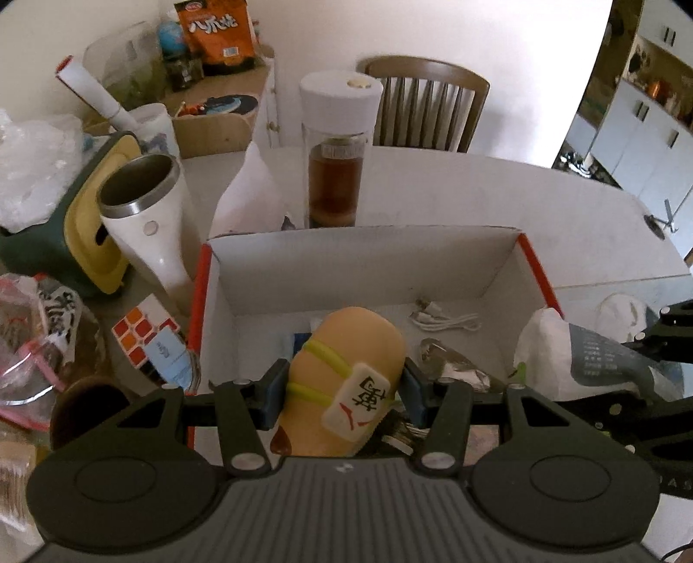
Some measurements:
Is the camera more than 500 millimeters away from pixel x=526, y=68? Yep.
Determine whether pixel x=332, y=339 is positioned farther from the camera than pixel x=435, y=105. Nope.
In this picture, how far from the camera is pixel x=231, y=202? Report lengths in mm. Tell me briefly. Roughly 255 millimeters.
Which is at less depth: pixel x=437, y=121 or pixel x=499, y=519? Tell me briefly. Pixel x=499, y=519, I think.
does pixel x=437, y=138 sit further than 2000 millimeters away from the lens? Nope.
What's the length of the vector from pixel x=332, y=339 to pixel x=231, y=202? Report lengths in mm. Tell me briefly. Best guess: 180 millimeters.
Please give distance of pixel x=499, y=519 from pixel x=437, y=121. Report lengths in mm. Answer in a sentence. They're about 1253 millimeters apart.
